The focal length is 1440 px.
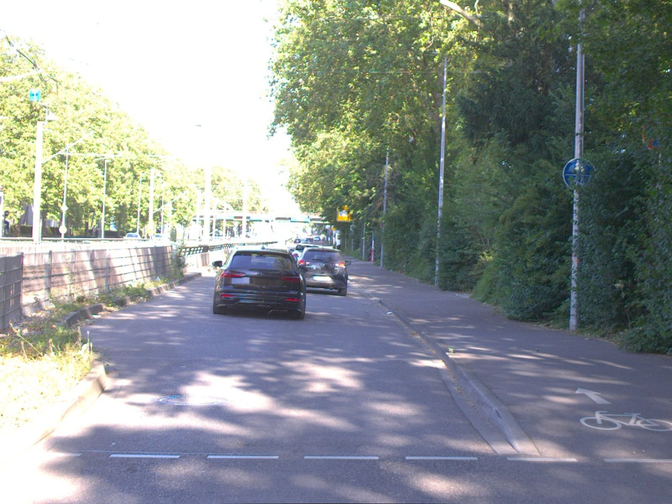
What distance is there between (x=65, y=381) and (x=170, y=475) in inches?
156

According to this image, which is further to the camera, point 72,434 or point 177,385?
point 177,385

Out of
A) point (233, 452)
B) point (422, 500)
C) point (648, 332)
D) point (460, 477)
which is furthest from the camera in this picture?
point (648, 332)

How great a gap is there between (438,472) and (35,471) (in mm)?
2703

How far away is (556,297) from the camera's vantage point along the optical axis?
2826 centimetres

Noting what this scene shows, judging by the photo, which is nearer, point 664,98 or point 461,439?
point 461,439

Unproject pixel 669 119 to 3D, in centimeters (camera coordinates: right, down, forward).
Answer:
(428, -169, 1846)

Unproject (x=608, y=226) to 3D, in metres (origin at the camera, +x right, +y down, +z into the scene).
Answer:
(4.69, -0.44, 24.74)

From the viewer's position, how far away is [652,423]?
11.9 m

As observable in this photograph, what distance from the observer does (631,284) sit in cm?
2361

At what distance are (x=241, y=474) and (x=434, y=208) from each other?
1950 inches

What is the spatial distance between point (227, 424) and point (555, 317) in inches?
727

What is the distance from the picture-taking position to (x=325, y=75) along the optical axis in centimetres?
6345

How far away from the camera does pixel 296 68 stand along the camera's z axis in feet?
215

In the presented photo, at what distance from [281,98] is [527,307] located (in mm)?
36896

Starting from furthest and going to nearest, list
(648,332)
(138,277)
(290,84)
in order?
1. (290,84)
2. (138,277)
3. (648,332)

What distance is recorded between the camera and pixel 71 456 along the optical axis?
10.2 m

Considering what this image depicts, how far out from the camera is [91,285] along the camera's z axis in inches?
1113

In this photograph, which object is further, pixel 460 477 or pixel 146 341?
pixel 146 341

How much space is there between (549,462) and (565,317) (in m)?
19.0

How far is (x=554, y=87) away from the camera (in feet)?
107

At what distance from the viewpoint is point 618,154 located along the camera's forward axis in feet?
81.3

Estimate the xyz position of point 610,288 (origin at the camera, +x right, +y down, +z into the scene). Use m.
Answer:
(4.68, 0.62, 24.53)
